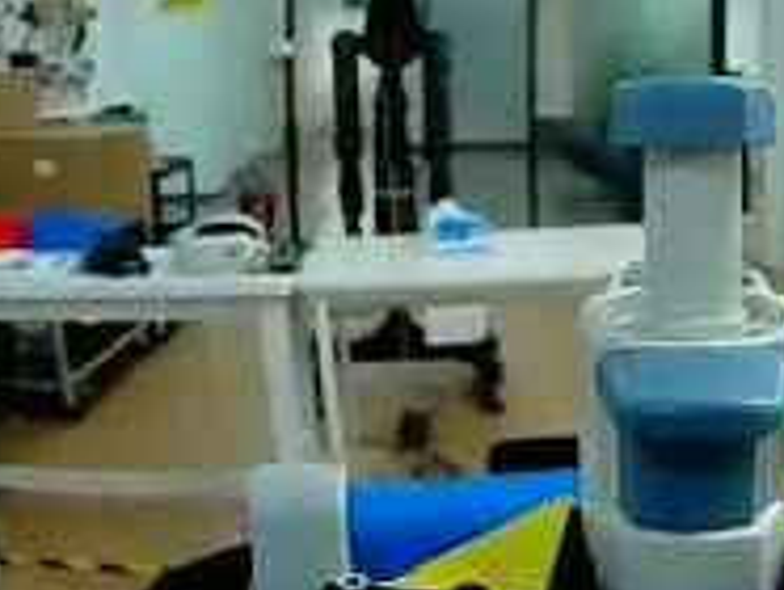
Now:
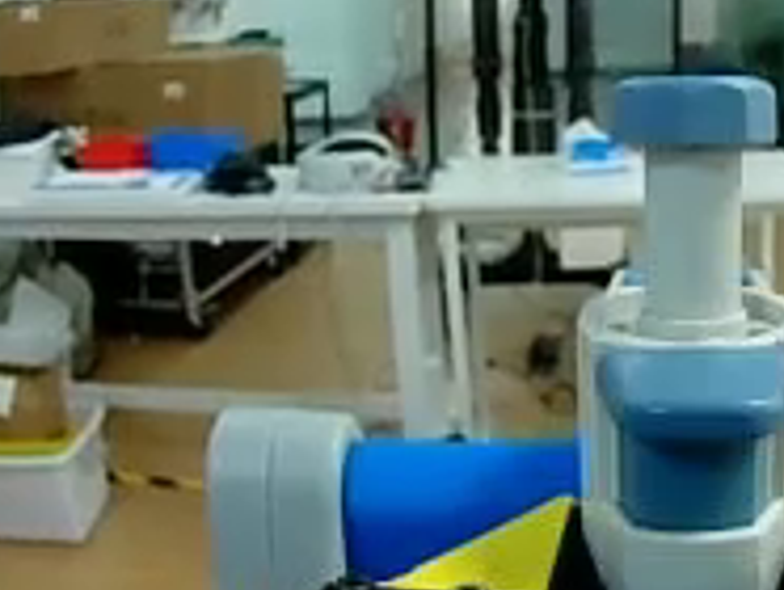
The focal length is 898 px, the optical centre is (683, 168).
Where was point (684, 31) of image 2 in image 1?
[539, 106]
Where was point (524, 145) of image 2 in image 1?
[387, 224]
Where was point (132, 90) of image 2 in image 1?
[4, 168]
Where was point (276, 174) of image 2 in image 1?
[150, 255]
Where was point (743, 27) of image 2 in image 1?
[598, 100]
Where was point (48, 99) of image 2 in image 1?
out of view
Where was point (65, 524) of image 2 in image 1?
out of view
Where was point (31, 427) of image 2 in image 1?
out of view
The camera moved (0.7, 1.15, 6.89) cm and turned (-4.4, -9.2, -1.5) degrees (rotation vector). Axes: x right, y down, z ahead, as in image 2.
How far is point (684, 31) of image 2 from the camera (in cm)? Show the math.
Same point in image 1: (539, 106)
Lens distortion: small
With the camera's turn undone = (539, 106) rotated by (4.4, 9.2, 1.5) degrees = (686, 35)
Disparity in y = 35 - 31 = 4 px, too small to triangulate
Depth ≈ 578.1 cm
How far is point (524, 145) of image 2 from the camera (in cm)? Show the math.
Same point in image 1: (387, 224)
Lens distortion: too large to triangulate
Depth ≈ 310.8 cm
